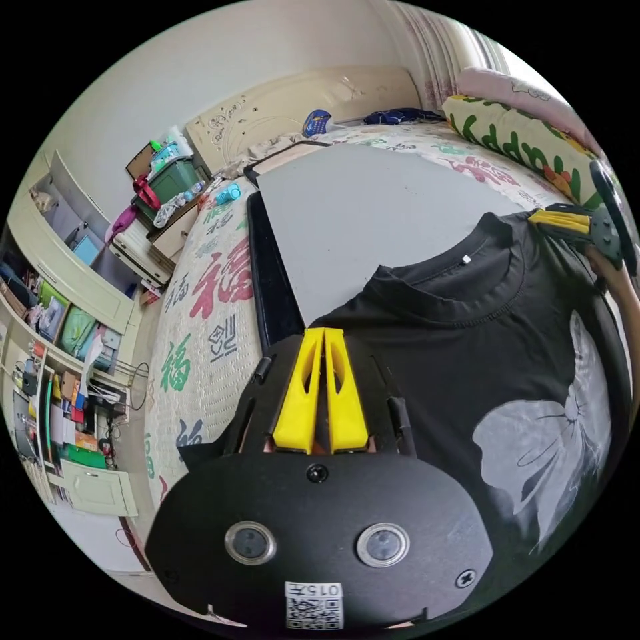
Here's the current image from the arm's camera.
How far into the scene is the spot at (239, 261), counting from the camera?
41.5 centimetres
How far into the scene is the spot at (266, 218), counting from the camera?
47.9 centimetres
How far into the scene is the spot at (211, 226), counting from the camera?
66.0 centimetres
